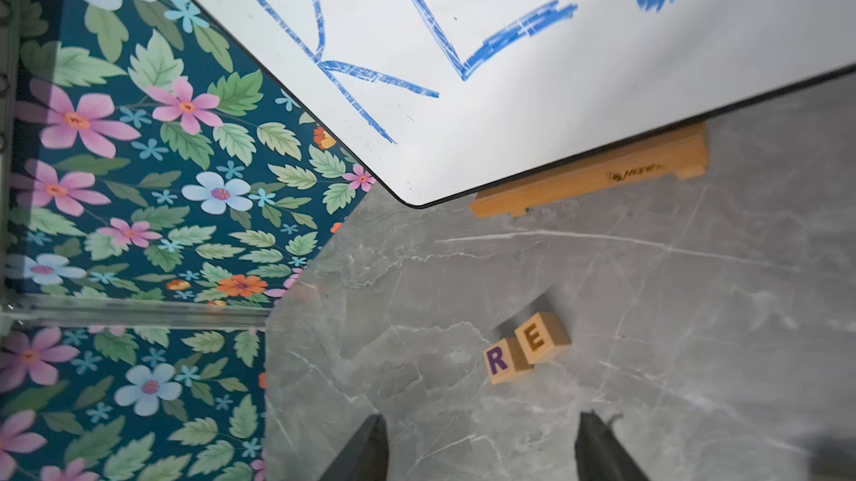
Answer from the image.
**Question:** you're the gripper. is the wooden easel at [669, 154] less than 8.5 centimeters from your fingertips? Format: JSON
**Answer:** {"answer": false}

